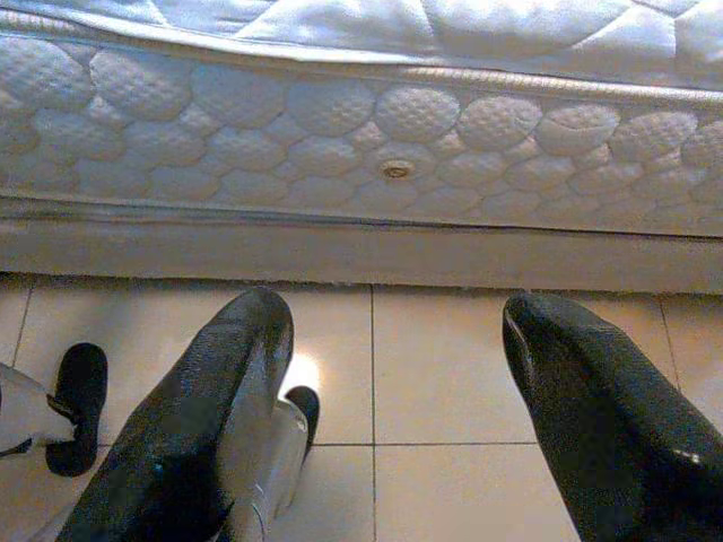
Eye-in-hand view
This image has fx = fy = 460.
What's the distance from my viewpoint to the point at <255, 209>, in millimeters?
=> 477 millimeters
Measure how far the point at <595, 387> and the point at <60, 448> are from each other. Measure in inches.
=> 28.6 inches
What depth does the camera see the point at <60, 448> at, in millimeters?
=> 609 millimeters
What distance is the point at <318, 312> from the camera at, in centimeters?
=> 71.5 centimeters
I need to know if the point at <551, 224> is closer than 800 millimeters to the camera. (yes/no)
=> Yes
